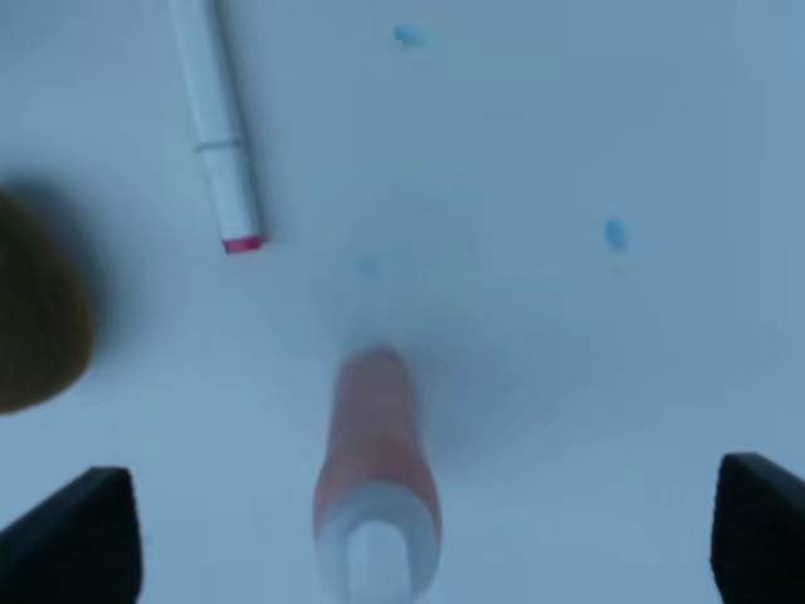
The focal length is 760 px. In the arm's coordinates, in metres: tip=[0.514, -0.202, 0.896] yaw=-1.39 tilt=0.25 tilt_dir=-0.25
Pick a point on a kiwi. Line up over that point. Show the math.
Kiwi: pixel (38, 316)
Where the gripper would land: (365, 317)
Offset right in the image ≈ -0.103 m
Offset up in the image ≈ 0.008 m
Image right, in the arm's axes = (cos(yaw), sin(yaw)) = (cos(-1.39), sin(-1.39)) = (0.180, -0.984)
Image up, in the arm's axes = (-sin(yaw), cos(yaw)) = (0.984, 0.180)
Move = offset right × image right + offset up × image up = -0.103 × (0.180, -0.984) + 0.008 × (0.984, 0.180) = (-0.011, 0.103) m
Goal = tip + move = (0.514, -0.202) + (-0.011, 0.103) = (0.503, -0.099) m
Length of the move = √((-0.011)² + 0.103²) = 0.104 m
Lined up to begin with (within 0.02 m)? 0.104 ≥ 0.02, so no
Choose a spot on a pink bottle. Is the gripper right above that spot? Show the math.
Pink bottle: pixel (375, 472)
Where the gripper would land: (365, 317)
Offset right in the image ≈ -0.004 m
Offset up in the image ≈ -0.023 m
Image right, in the arm's axes = (cos(yaw), sin(yaw)) = (cos(-1.39), sin(-1.39)) = (0.180, -0.984)
Image up, in the arm's axes = (-sin(yaw), cos(yaw)) = (0.984, 0.180)
Move = offset right × image right + offset up × image up = -0.004 × (0.180, -0.984) + (-0.023) × (0.984, 0.180) = (-0.023, 0.000) m
Goal = tip + move = (0.514, -0.202) + (-0.023, 0.000) = (0.491, -0.202) m
Length of the move = √((-0.023)² + 0.000²) = 0.023 m
Lined up (within 0.02 m)? 0.023 ≥ 0.02, so no
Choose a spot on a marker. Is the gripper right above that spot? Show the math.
Marker: pixel (216, 126)
Where the gripper would land: (365, 317)
Offset right in the image ≈ -0.049 m
Offset up in the image ≈ 0.068 m
Image right, in the arm's axes = (cos(yaw), sin(yaw)) = (cos(-1.39), sin(-1.39)) = (0.180, -0.984)
Image up, in the arm's axes = (-sin(yaw), cos(yaw)) = (0.984, 0.180)
Move = offset right × image right + offset up × image up = -0.049 × (0.180, -0.984) + 0.068 × (0.984, 0.180) = (0.058, 0.060) m
Goal = tip + move = (0.514, -0.202) + (0.058, 0.060) = (0.572, -0.142) m
Length of the move = √(0.058² + 0.060²) = 0.083 m
Lined up (within 0.02 m)? 0.083 ≥ 0.02, so no
